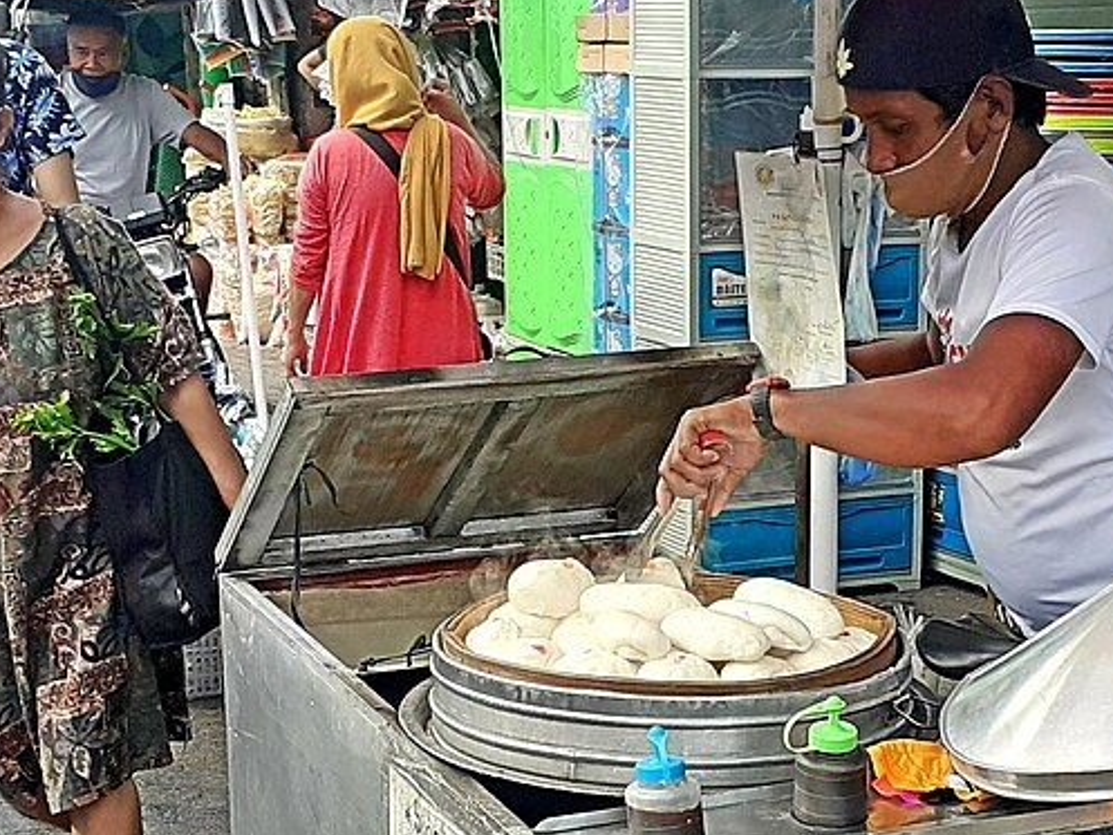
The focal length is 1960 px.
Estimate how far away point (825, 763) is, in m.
1.848
